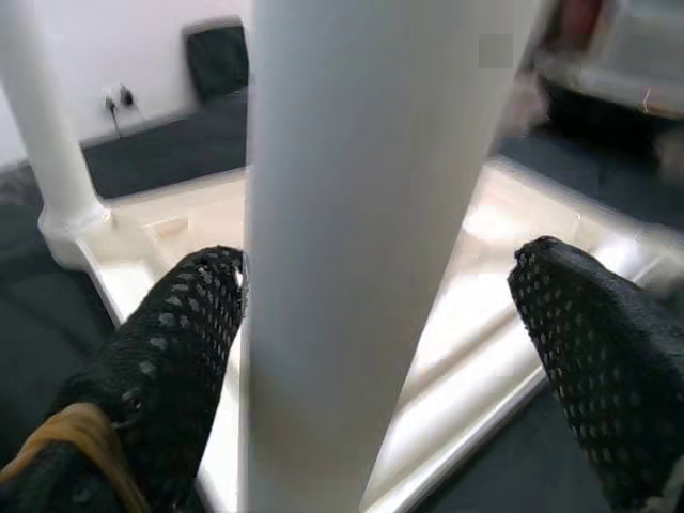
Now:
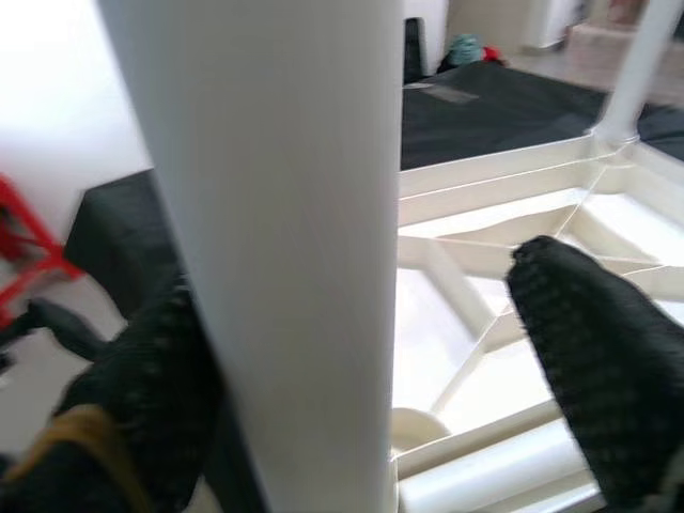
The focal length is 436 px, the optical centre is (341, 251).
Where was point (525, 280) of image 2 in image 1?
on the gripper
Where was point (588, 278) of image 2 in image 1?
on the gripper
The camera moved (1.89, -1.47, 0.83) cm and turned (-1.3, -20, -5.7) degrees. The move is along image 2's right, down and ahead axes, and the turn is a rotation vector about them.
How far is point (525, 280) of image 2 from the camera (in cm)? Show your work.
Same point in image 1: it moves with the camera, so can't triangulate
Estimated depth ≈ 8.9 cm
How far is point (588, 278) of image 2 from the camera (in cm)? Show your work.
Same point in image 1: it moves with the camera, so can't triangulate
Estimated depth ≈ 7.5 cm
